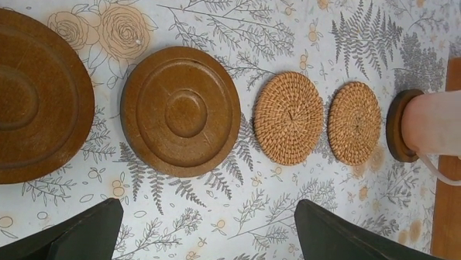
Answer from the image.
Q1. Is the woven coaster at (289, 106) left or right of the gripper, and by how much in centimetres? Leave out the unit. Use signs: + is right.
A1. +8.3

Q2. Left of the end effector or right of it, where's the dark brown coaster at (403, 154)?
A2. right

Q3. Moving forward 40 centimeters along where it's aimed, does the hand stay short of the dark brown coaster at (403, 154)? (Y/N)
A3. N

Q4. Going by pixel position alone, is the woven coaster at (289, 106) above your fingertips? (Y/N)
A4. Y

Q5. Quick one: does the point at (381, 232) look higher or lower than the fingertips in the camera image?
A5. lower

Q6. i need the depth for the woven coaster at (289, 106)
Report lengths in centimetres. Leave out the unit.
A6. 31.9

